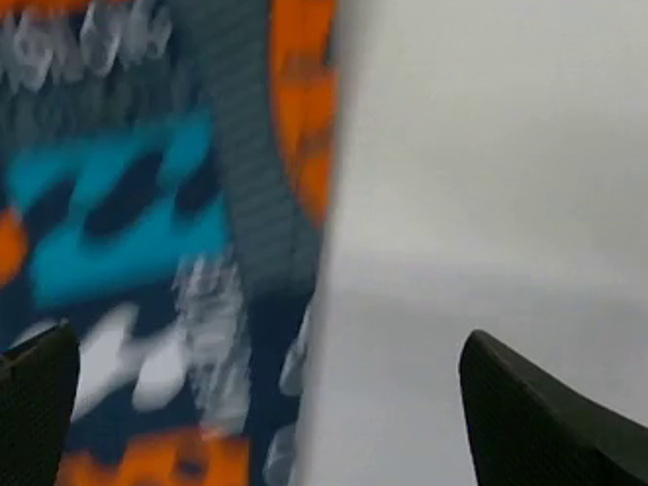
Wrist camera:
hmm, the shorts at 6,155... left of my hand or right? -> left
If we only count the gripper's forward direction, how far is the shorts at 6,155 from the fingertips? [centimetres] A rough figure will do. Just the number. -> 10
